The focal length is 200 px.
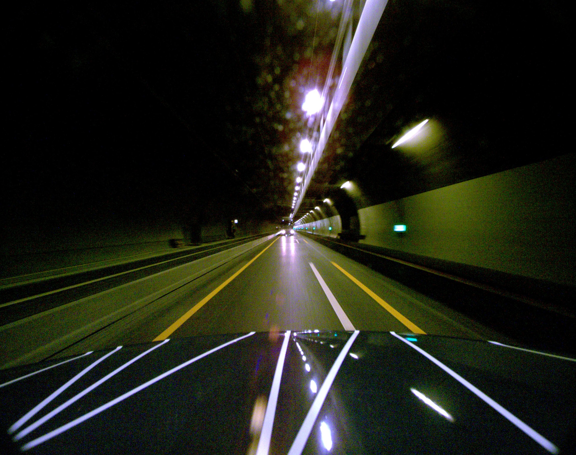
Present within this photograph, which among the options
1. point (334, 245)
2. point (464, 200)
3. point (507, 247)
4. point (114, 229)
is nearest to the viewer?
point (507, 247)

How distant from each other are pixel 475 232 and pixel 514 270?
177 centimetres

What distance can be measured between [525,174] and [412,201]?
5.00 meters

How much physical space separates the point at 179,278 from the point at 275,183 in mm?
24609

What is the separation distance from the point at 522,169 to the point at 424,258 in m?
5.05

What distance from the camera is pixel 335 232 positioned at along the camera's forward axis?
28252 mm

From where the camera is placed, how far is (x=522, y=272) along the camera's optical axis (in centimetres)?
546

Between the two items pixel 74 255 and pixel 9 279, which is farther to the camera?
pixel 74 255

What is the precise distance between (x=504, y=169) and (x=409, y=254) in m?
5.73

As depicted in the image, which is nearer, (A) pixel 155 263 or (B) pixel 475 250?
(B) pixel 475 250

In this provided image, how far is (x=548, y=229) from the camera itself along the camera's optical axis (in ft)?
16.5

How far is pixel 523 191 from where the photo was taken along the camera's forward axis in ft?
18.0

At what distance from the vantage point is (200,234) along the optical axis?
2304 cm

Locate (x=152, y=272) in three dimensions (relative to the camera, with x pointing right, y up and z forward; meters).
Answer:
(-5.58, -1.75, 8.26)

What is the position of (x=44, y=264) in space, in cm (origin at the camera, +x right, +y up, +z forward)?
(-1015, -142, 839)

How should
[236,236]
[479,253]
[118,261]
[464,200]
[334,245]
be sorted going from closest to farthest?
[479,253], [464,200], [118,261], [334,245], [236,236]

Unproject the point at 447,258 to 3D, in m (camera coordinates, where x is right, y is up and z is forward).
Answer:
(6.37, -1.16, 8.15)

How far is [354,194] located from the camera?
17036mm

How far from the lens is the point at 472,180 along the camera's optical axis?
680cm

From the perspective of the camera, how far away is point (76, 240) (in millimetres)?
9829

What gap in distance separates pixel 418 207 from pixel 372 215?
221 inches

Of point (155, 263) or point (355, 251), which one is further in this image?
point (355, 251)

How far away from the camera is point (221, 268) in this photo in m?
8.67
